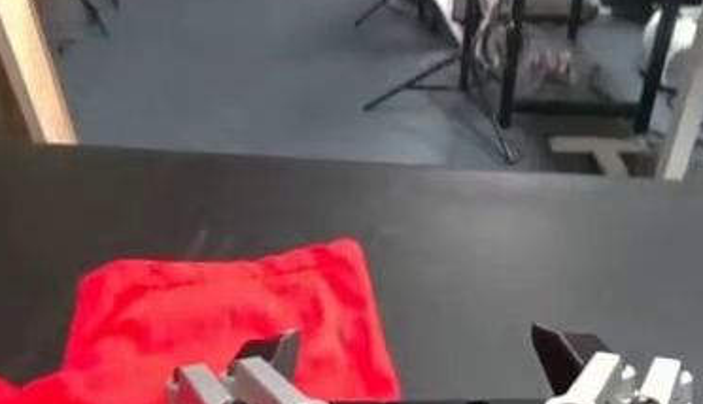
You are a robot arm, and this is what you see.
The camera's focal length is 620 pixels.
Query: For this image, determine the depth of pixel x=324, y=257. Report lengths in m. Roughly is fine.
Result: Approximately 0.33 m.
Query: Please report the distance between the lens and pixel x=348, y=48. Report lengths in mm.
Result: Depth: 2959 mm.
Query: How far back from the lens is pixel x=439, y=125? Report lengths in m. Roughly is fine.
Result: Roughly 2.26 m.
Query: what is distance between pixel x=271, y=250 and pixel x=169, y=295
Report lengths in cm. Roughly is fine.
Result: I'd say 7 cm.
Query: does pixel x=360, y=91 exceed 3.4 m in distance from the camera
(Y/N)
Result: N
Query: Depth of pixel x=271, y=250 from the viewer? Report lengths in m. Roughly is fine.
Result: Estimated at 0.36 m.
